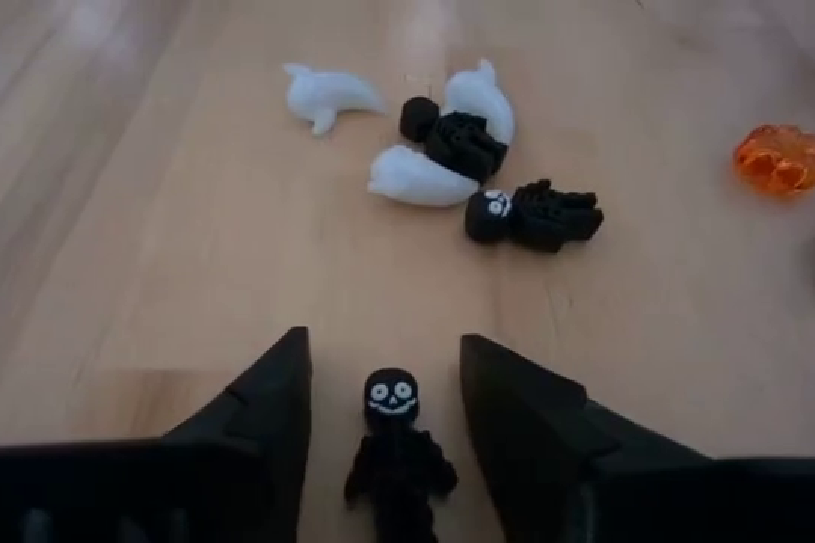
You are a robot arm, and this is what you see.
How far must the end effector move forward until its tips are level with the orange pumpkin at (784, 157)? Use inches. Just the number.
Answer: 1.3
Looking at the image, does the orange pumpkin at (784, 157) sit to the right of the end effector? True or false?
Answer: true
